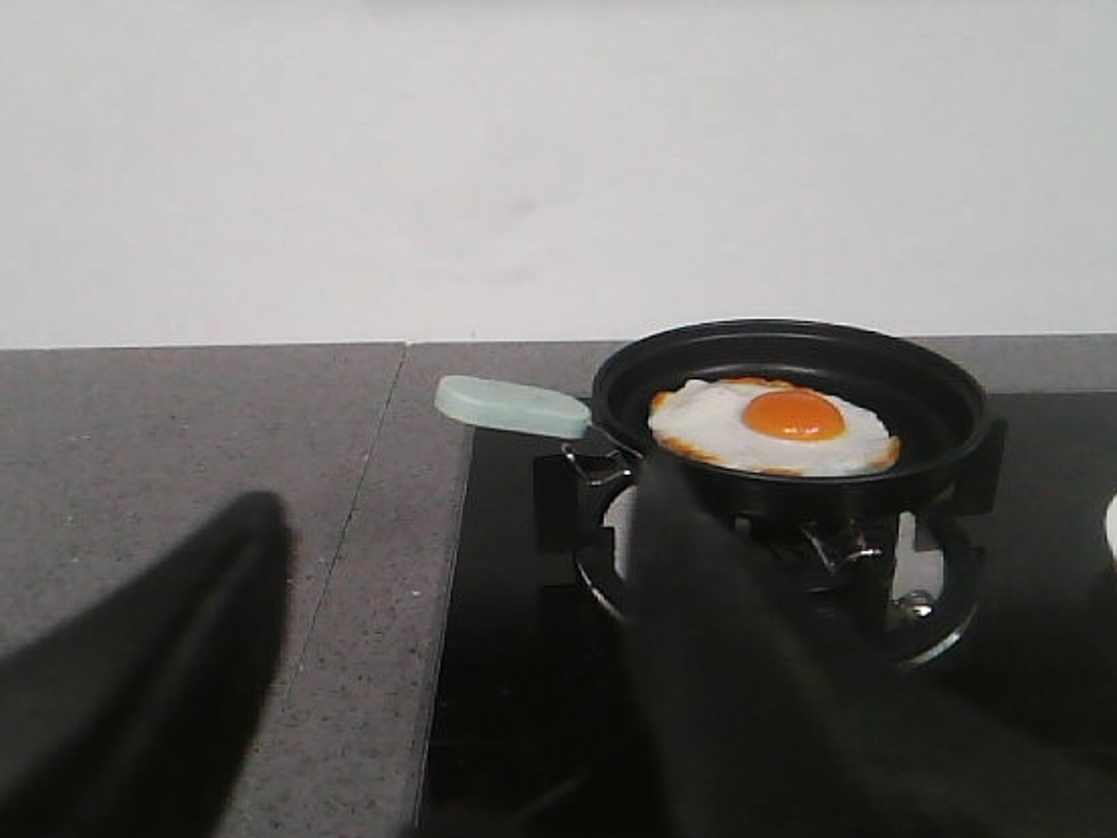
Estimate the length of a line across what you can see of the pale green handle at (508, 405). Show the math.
Actual size ≈ 6.5 cm
Opposite edges: (435, 396), (591, 417)
Size in the image = √((591 - 435)² + (417 - 396)²) = 157 px
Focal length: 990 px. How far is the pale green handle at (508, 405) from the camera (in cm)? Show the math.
Distance from the camera = focal length · actual size / size in the image = 990 · 6.5 / 157 = 41.0 cm
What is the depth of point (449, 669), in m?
0.412
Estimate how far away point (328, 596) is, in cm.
46.7
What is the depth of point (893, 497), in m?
0.379
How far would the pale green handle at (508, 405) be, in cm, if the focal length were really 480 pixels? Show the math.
Distance from the camera = focal length · actual size / size in the image = 480 · 6.5 / 157 = 19.9 cm
